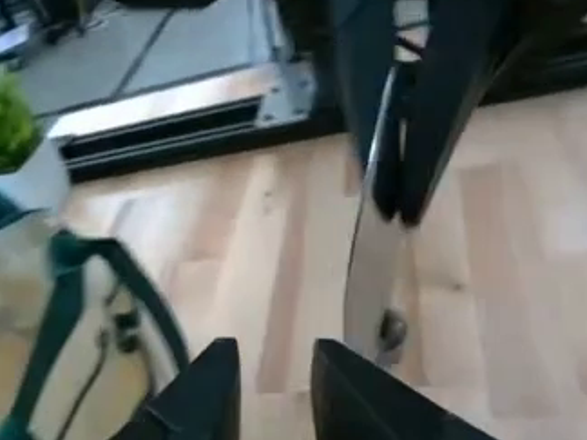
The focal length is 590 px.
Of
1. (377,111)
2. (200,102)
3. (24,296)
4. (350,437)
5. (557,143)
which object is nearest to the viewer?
(350,437)

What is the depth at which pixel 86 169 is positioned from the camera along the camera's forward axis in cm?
60.7

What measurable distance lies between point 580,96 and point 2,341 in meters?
0.456

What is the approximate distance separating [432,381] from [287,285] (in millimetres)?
126

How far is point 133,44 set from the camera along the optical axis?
3.439 meters

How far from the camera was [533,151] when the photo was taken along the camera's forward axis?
45.8cm

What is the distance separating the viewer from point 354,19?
0.384 ft

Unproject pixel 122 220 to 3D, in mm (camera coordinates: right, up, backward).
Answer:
(-161, 0, -536)

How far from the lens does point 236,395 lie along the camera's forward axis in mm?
86

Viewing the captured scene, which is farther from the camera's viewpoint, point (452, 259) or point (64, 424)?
point (452, 259)

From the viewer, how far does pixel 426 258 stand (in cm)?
40.1

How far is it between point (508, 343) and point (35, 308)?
26.1cm

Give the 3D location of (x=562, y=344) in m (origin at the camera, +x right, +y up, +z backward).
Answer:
(0.142, -0.067, -0.326)

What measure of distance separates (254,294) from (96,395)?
0.198m

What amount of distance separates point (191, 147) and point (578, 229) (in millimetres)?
347

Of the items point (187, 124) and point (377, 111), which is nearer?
point (377, 111)

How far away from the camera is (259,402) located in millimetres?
342

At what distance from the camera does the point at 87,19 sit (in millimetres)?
4059

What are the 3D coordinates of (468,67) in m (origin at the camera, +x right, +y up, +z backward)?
(0.031, 0.027, -0.113)

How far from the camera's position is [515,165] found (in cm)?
45.1

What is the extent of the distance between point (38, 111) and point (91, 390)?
3241 millimetres

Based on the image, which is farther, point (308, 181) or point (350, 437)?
point (308, 181)

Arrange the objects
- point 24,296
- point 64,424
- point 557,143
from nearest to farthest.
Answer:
point 64,424
point 24,296
point 557,143
